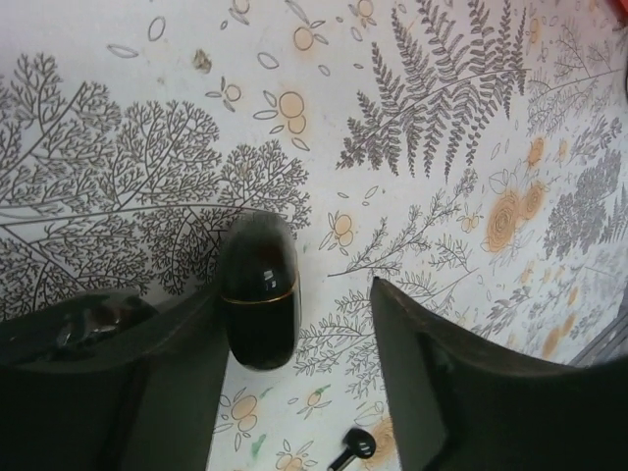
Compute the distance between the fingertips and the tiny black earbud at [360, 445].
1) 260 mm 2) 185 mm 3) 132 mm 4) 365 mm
3) 132 mm
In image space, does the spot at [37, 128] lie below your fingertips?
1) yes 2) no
2) no
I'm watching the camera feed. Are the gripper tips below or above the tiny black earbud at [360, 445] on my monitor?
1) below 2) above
2) above
